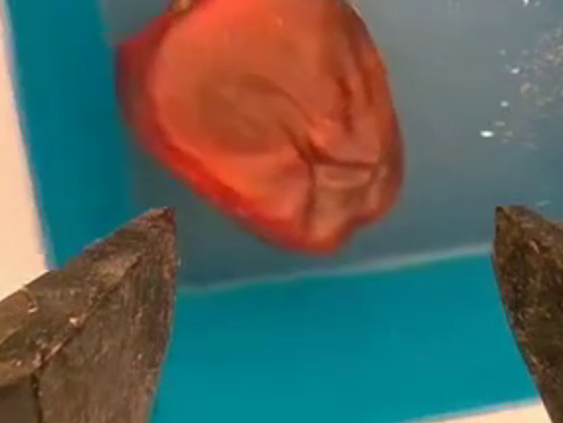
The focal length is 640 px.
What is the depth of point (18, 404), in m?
0.058
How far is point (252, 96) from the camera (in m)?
0.136
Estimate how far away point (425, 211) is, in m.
0.203
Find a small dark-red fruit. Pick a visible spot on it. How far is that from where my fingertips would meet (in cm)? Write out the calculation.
Where the fingertips would meet: at (336, 237), depth ≈ 11.0 cm
Small dark-red fruit: at (262, 90), depth ≈ 13.6 cm
Ahead = object depth − fingertip depth = 13.6 − 11.0 = 2.6 cm
Right of the fingertips ≈ -1.3 cm
Down from the fingertips ≈ -2.6 cm
Straight-line distance = √(ahead² + right² + down²) = √(2.6² + (-1.3)² + (-2.6)²) = 3.9 cm
